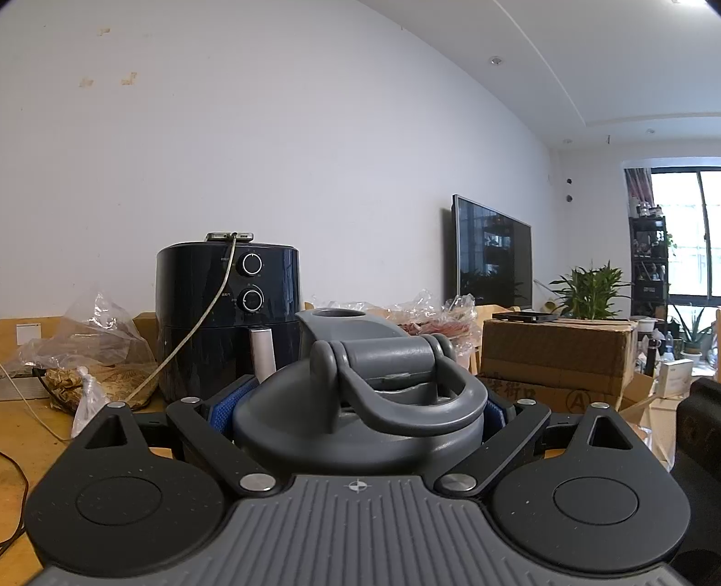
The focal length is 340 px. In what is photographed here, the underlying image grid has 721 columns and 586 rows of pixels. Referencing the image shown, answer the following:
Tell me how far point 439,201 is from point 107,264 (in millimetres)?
1401

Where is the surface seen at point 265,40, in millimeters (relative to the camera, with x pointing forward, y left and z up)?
(950, 341, 922)

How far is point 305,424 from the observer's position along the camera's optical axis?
0.089 m

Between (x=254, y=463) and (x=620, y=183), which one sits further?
(x=620, y=183)

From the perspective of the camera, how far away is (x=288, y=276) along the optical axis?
1.955 ft

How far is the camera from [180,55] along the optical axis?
0.763 metres

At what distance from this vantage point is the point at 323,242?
114.9cm

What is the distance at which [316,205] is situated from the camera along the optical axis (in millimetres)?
1124

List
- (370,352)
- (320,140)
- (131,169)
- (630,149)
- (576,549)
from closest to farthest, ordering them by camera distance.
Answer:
(576,549) < (370,352) < (131,169) < (320,140) < (630,149)

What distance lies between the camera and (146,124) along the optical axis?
735 millimetres

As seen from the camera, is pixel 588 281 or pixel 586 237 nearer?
pixel 588 281

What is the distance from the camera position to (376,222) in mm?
1306

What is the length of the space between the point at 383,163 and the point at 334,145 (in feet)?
0.810

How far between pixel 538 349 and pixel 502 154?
2.050 metres

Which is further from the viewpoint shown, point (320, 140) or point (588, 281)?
point (588, 281)

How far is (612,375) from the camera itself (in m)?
0.342

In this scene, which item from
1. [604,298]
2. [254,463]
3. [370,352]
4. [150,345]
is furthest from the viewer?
[604,298]

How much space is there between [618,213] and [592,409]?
135.03 inches

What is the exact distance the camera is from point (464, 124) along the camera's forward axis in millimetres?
1736

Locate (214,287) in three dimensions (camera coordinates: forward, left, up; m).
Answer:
(0.476, 0.218, 0.010)

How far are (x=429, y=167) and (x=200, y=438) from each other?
1.618 metres

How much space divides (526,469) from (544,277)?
2810 millimetres

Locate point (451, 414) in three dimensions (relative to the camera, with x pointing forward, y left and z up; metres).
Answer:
(0.074, -0.021, -0.028)
